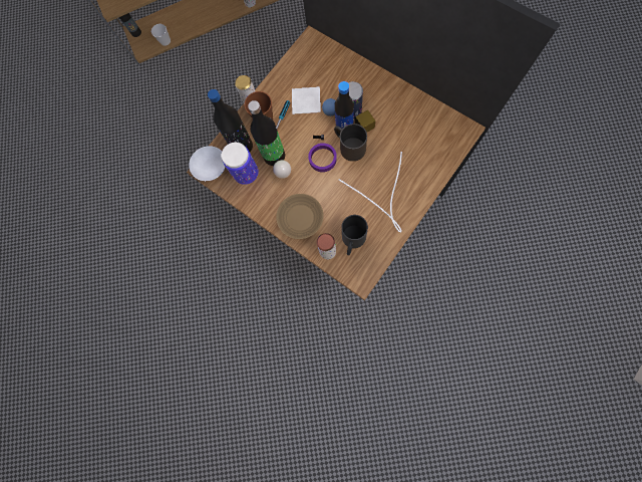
Determine the distance from the can at (x=326, y=246) to pixel (x=582, y=397).
A. 0.88m
B. 0.54m
C. 1.43m
D. 2.33m
Answer: C
What's the depth of the mug at (x=354, y=231) in this frame?
A. 1.26m
B. 0.73m
Answer: A
Where along the depth axis is the cube at (x=365, y=121), counting from the camera?
A. 0.66m
B. 1.30m
C. 0.93m
Answer: B
Depth of pixel (x=104, y=47) minus depth of pixel (x=582, y=397)?
A. 0.16m
B. 0.08m
C. 0.59m
D. 0.31m
Answer: C
Between pixel (x=275, y=48) and the mug at (x=354, y=231), what's the distance?
A. 1.48m
B. 0.84m
Answer: A
What's the camera depth reading for the can at (x=326, y=246)?
A. 1.12m
B. 0.59m
Answer: A
How far is the cube at (x=365, y=121) to pixel (x=341, y=339)?
A. 0.29m
B. 0.54m
C. 1.01m
D. 0.16m
Answer: C
Estimate depth: pixel (x=341, y=339).
A. 2.68m
B. 3.91m
C. 1.84m
D. 1.26m
Answer: C
